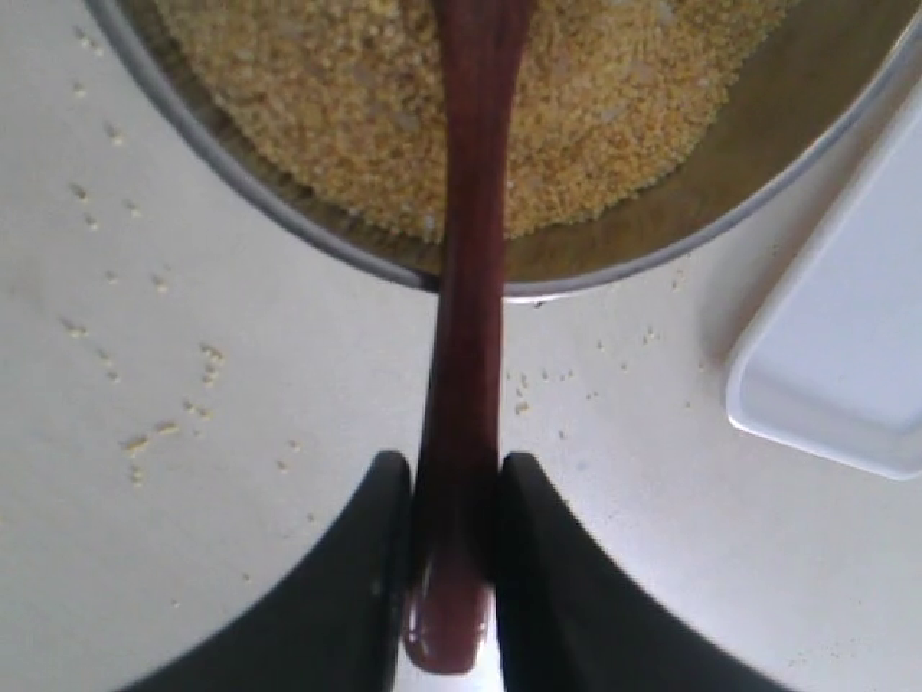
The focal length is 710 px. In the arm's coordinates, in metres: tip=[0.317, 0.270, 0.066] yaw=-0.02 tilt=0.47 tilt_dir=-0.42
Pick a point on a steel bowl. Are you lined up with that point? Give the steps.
Steel bowl: at (824, 65)
Spot straight below the gripper: (335, 310)
Offset right in the image ≈ 0.071 m
Offset up in the image ≈ 0.064 m
Image right, in the arm's axes = (cos(yaw), sin(yaw)) = (cos(-0.02), sin(-0.02)) = (1.000, -0.020)
Image up, in the arm's axes = (-sin(yaw), cos(yaw)) = (0.020, 1.000)
Move = offset right × image right + offset up × image up = 0.071 × (1.000, -0.020) + 0.064 × (0.020, 1.000) = (0.072, 0.063) m
Goal = tip + move = (0.317, 0.270) + (0.072, 0.063) = (0.389, 0.333) m
Length of the move = √(0.072² + 0.063²) = 0.096 m
Lined up (within 0.02 m)? 0.096 ≥ 0.02, so no
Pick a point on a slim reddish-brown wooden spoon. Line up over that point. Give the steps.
Slim reddish-brown wooden spoon: at (481, 32)
Spot straight below the gripper: (335, 310)
Offset right in the image ≈ 0.010 m
Offset up in the image ≈ 0.071 m
Image right, in the arm's axes = (cos(yaw), sin(yaw)) = (cos(-0.02), sin(-0.02)) = (1.000, -0.020)
Image up, in the arm's axes = (-sin(yaw), cos(yaw)) = (0.020, 1.000)
Move = offset right × image right + offset up × image up = 0.010 × (1.000, -0.020) + 0.071 × (0.020, 1.000) = (0.011, 0.071) m
Goal = tip + move = (0.317, 0.270) + (0.011, 0.071) = (0.328, 0.341) m
Length of the move = √(0.011² + 0.071²) = 0.072 m
Lined up before moving (within 0.02 m)? 0.072 ≥ 0.02, so no
